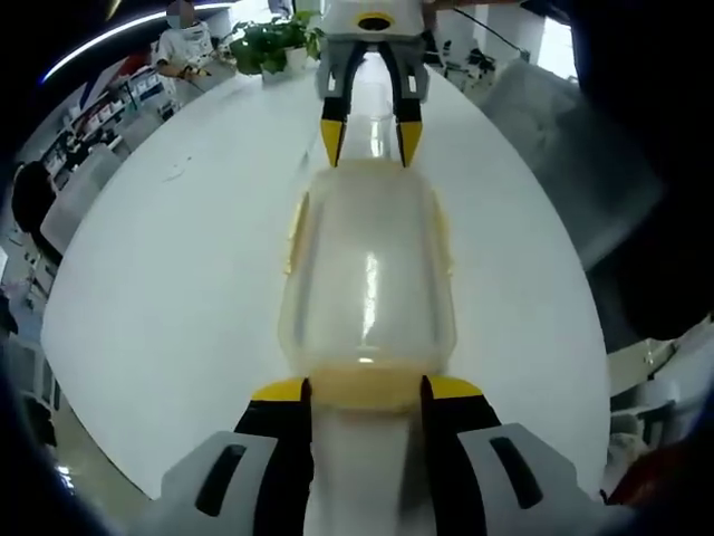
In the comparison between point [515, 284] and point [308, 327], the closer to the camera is point [308, 327].
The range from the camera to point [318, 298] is 16.4 cm.
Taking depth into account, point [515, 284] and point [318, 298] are 16.7 cm apart.
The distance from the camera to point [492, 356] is 14.7 cm.
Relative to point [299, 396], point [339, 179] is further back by 14.3 cm.
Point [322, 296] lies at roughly 16.4 cm from the camera.
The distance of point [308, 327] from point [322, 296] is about 2.5 cm.
